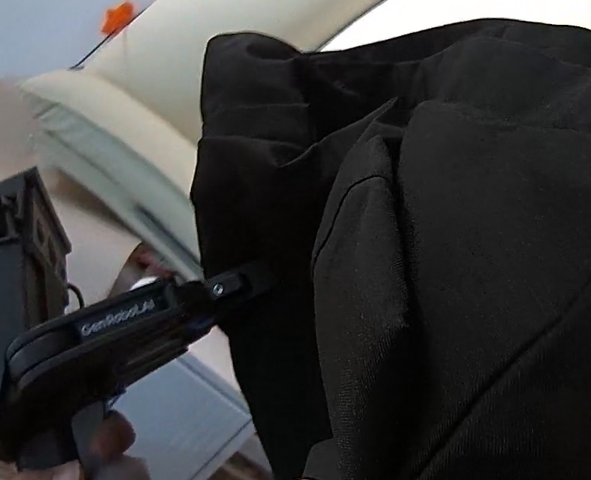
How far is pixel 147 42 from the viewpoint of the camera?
2.197 ft

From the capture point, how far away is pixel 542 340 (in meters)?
0.062

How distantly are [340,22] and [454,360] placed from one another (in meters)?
0.728

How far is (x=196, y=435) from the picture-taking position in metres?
0.506

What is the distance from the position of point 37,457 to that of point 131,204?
20.36 inches

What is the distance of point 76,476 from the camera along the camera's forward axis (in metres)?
0.147

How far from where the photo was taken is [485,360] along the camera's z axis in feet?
0.220

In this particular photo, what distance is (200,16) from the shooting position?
66.9 centimetres

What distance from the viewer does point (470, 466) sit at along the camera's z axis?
0.064 m

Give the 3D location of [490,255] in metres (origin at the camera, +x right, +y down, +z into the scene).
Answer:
(0.034, 0.002, 0.075)

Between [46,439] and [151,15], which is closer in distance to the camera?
[46,439]

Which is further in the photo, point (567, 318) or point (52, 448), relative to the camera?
point (52, 448)

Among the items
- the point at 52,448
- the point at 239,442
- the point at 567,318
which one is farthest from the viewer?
the point at 239,442

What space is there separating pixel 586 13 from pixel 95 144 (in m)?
0.871

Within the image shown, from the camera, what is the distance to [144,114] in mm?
623

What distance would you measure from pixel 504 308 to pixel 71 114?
656 millimetres

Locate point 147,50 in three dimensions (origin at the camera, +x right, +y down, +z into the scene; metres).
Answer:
(-0.246, -0.299, 0.670)

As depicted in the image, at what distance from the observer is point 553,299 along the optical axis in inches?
2.49

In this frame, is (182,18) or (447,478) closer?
(447,478)

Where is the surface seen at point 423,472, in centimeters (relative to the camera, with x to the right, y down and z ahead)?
(2.0, 3.9, 6.8)

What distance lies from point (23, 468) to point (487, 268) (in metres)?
0.184

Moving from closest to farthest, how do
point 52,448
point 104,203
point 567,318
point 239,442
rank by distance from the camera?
point 567,318
point 52,448
point 239,442
point 104,203

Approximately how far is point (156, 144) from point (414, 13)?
0.451 meters
